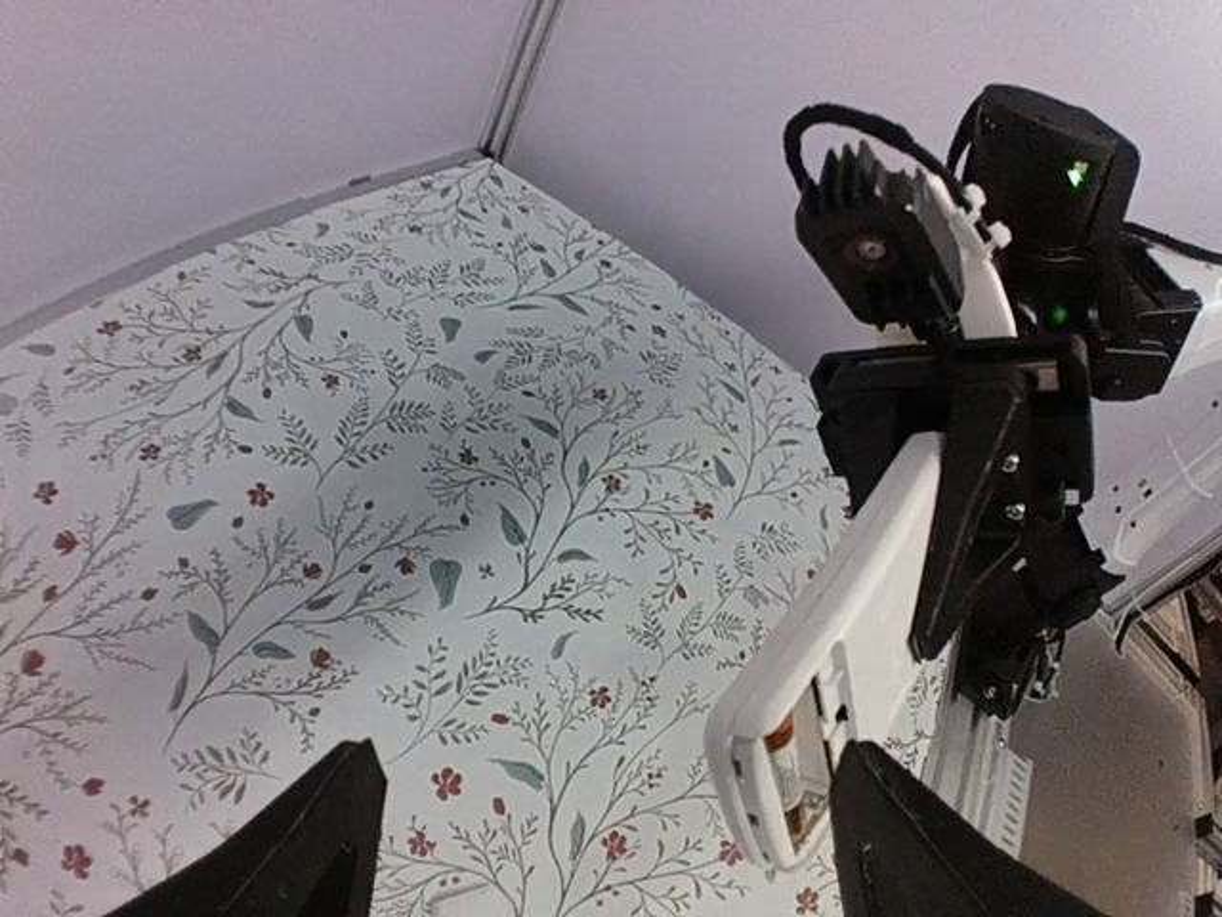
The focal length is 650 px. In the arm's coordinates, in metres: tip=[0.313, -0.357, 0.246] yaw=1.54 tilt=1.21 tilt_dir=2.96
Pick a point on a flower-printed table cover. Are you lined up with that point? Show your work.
Flower-printed table cover: at (413, 472)
Where the gripper would land if lowered straight down: (412, 876)
Gap right in the image: about -0.038 m
Gap up in the image: about 0.244 m
Image right, in the arm's axes = (cos(yaw), sin(yaw)) = (cos(1.54), sin(1.54)) = (0.031, 1.000)
Image up, in the arm's axes = (-sin(yaw), cos(yaw)) = (-1.000, 0.031)
Move = gap right * image right + gap up * image up = -0.038 * (0.031, 1.000) + 0.244 * (-1.000, 0.031) = (-0.245, -0.030) m
New position = tip + move = (0.313, -0.357) + (-0.245, -0.030) = (0.068, -0.387) m
Distance to move = sqrt((-0.245)^2 + (-0.030)^2) = 0.247 m
Lined up (within 0.02 m)? 0.247 >= 0.02, so no
